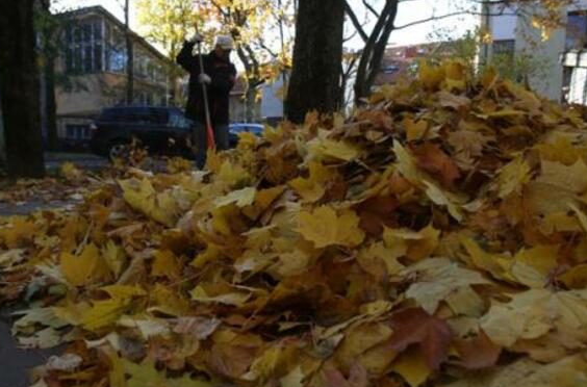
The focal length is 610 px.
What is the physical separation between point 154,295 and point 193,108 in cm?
458

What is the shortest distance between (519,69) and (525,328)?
1185 inches

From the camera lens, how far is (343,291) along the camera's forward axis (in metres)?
1.43

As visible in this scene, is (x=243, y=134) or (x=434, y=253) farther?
(x=243, y=134)

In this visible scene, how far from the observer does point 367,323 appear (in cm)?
120

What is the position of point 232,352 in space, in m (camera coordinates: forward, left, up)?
(1.27, 0.13, -0.33)

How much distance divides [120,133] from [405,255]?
1577 centimetres

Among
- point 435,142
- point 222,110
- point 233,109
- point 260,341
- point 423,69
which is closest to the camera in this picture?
point 260,341

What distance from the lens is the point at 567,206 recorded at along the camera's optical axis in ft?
4.87

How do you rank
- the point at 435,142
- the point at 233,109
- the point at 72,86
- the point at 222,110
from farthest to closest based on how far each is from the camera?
the point at 233,109
the point at 72,86
the point at 222,110
the point at 435,142

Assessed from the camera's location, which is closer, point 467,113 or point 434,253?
point 434,253

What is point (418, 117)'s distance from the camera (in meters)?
2.14

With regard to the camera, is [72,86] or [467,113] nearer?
[467,113]

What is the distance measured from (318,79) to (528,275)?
3.62 meters

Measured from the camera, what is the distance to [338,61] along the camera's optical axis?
4.88 metres

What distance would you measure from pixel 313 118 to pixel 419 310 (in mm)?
1595

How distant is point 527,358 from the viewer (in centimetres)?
104

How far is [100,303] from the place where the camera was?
1596 millimetres

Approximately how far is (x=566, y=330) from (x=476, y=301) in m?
0.19

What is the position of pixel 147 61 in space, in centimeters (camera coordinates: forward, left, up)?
(3662, 878, 790)

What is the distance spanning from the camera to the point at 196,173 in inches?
106

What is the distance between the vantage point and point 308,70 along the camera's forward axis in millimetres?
4758

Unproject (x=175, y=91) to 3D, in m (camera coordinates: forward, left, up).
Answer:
(33.75, 6.53, 5.67)
